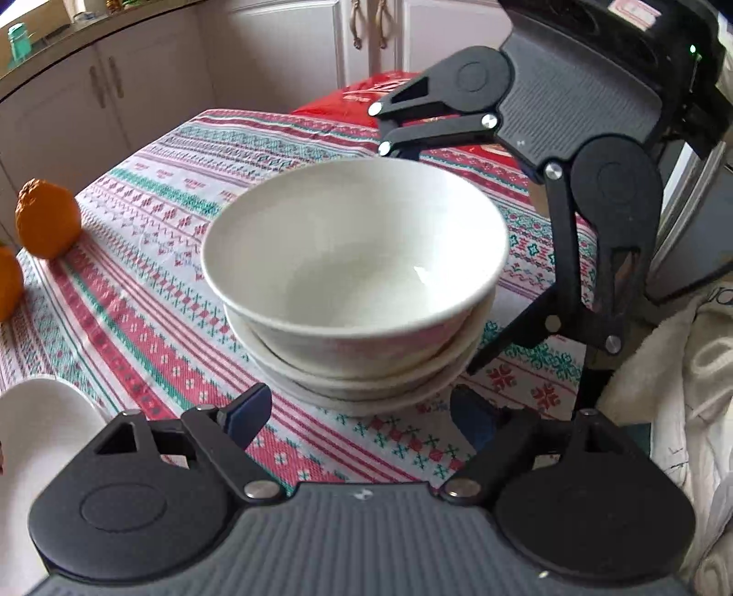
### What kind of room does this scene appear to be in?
It appears to be a kitchen, with cupboards and a countertop in the background.

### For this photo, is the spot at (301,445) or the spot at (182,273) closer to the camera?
the spot at (301,445)

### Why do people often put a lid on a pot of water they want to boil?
To trap heat so it boils faster

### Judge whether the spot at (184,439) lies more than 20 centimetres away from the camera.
no

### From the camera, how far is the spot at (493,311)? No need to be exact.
21 centimetres

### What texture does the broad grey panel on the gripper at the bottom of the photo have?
Fine parallel ridges

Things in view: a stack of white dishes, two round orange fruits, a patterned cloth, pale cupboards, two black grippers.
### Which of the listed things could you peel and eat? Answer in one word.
Fruits

